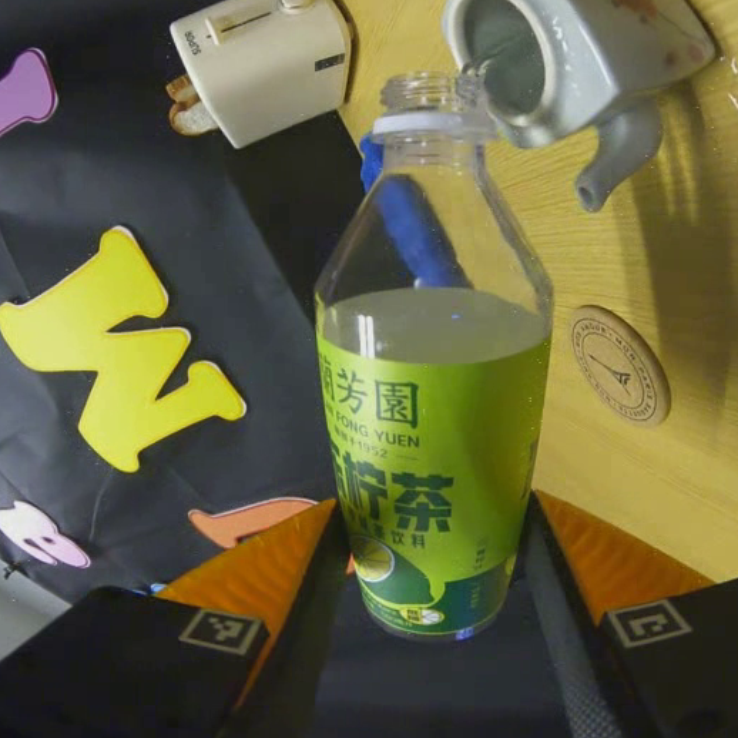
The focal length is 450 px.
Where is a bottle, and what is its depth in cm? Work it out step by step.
Pixel: (432, 289)
Edges: (319, 356), (547, 356)
Apparent size = 547 - 319 = 228 px
Real size: about 5.1 cm
Distance = focal length * real size / apparent size = 450 * 5.1 / 228 = 10.1 cm
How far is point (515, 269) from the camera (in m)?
0.099
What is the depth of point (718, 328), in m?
0.187
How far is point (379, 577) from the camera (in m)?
0.113
